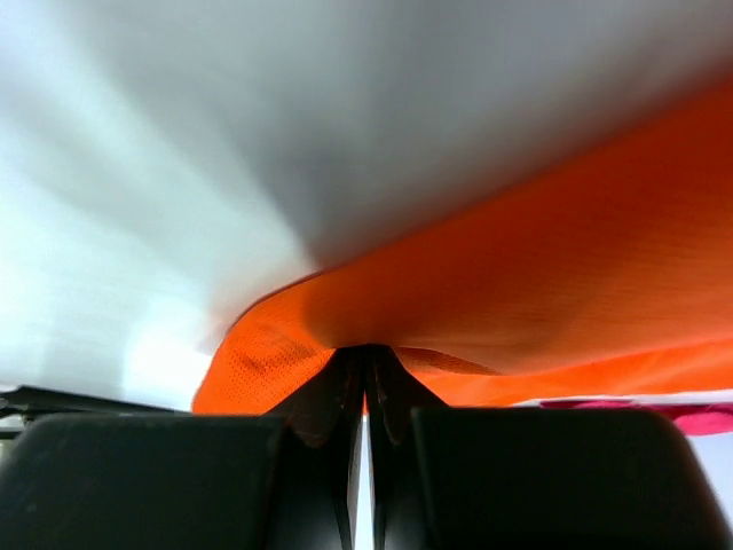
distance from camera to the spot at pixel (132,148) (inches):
2.6
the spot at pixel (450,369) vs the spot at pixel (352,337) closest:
spot at pixel (352,337)
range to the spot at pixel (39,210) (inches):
3.2
